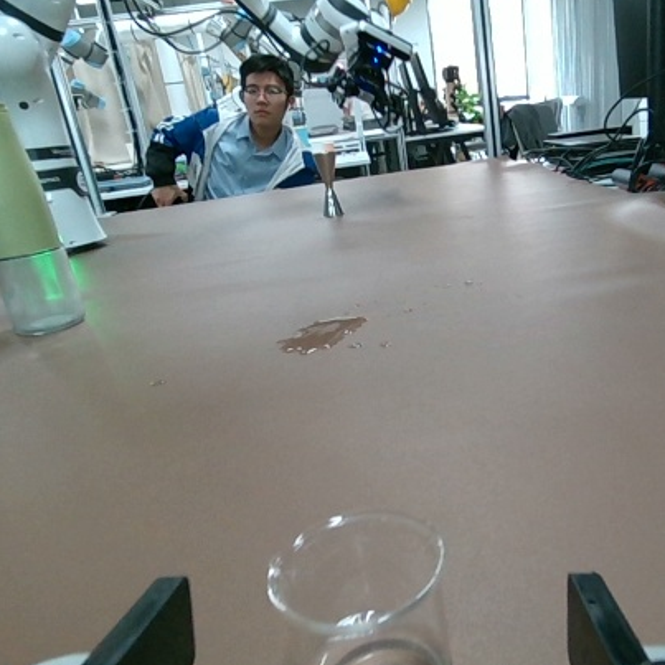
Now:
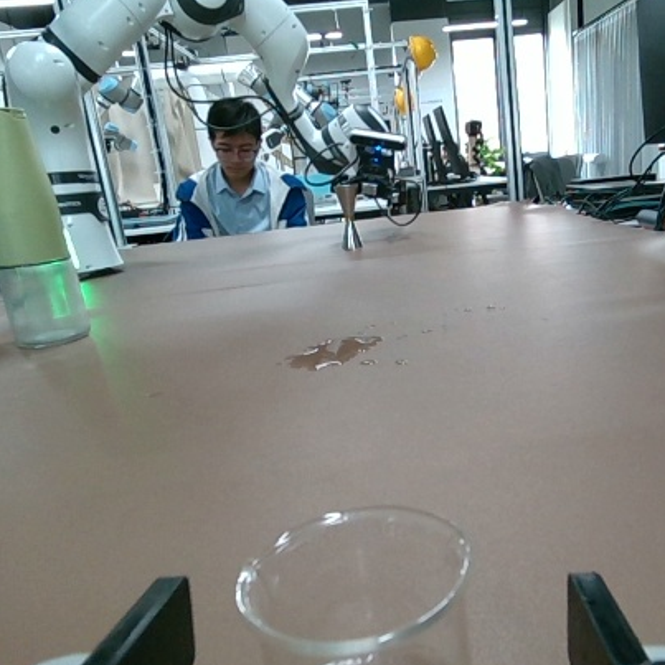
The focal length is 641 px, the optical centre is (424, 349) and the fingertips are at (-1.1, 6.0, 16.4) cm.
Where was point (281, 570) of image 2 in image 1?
[298, 565]
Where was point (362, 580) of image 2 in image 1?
[362, 570]
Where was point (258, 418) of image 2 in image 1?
[256, 406]
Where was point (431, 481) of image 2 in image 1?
[417, 466]
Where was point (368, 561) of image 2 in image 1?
[367, 554]
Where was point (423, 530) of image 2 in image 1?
[410, 529]
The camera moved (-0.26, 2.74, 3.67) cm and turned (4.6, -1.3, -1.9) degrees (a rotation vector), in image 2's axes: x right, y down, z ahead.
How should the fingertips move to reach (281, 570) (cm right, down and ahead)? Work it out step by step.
In image 1: (298, 565)
Lens distortion: small
Without the rotation = (298, 565) rotated by (-4.6, 1.3, 1.9) degrees = (301, 619)
Shift in y = 619 - 570 = 49 px
Pixels from centre = 619 - 349 = 270 px
Depth = (focal length · move down - pixels from centre · move ahead) / shift = (641 · 2.74 - 270 · 3.67) / 49 = (1756.34 - 990.9) / 49 = 765.44 / 49 = 15.6 cm
Right of the camera = (x - centre x) · depth / focal length = (281 - 424) · 15.6 / 641 = -3.5 cm
Down from the camera = (y - centre y) · depth / focal length = (570 - 349) · 15.6 / 641 = 5.4 cm
From the fingertips = (right, down, depth) - fingertips = (-3.5, 5.4, 15.6) - (-1.1, 6.0, 16.4) = (-2.4, -0.6, -0.8) cm
Would closing now pinch that exact spot? maybe
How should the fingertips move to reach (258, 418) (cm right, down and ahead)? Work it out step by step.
In image 1: (256, 406)
Lens distortion: small
Without the rotation = (256, 406) rotated by (-4.6, 1.3, 1.9) degrees = (267, 452)
Shift in y = 452 - 418 = 34 px
Pixels from centre = 452 - 349 = 103 px
Depth = (focal length · move down - pixels from centre · move ahead) / shift = (641 · 2.74 - 103 · 3.67) / 34 = (1756.34 - 378.01) / 34 = 1378.33 / 34 = 40.5 cm
Right of the camera = (x - centre x) · depth / focal length = (258 - 424) · 40.5 / 641 = -10.5 cm
Down from the camera = (y - centre y) · depth / focal length = (418 - 349) · 40.5 / 641 = 4.4 cm
From the fingertips = (right, down, depth) - fingertips = (-10.5, 4.4, 40.5) - (-1.1, 6.0, 16.4) = (-9.4, -1.6, 24.1) cm
Would closing now pinch that exact spot? no
